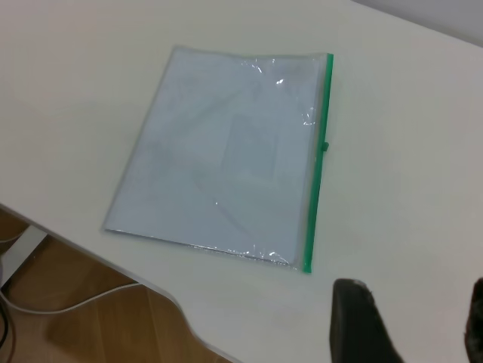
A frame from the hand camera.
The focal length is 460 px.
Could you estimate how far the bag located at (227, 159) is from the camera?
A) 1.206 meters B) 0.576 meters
B)
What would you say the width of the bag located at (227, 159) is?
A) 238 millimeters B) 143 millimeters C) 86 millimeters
A)
